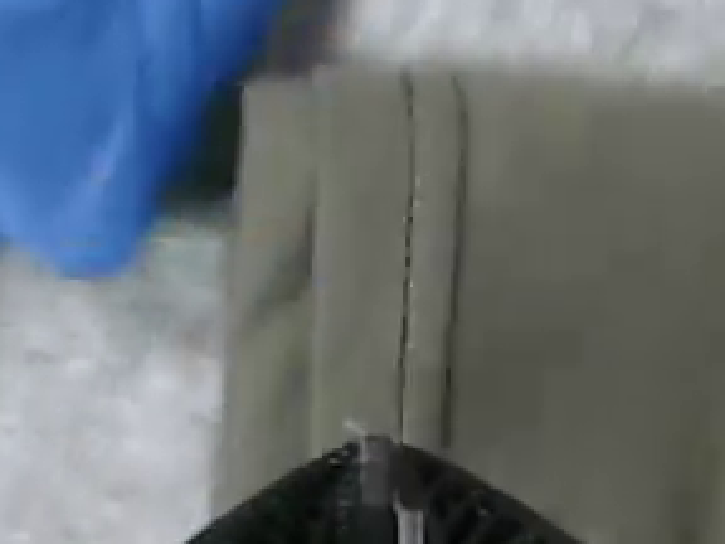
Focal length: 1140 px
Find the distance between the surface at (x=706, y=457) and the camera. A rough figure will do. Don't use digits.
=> one hundred twenty-seven millimetres
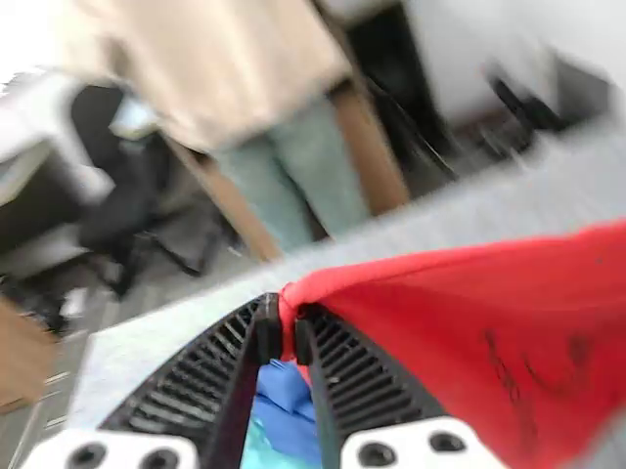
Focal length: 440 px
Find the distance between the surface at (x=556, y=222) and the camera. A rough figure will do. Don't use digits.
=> five hundred thirty-five millimetres
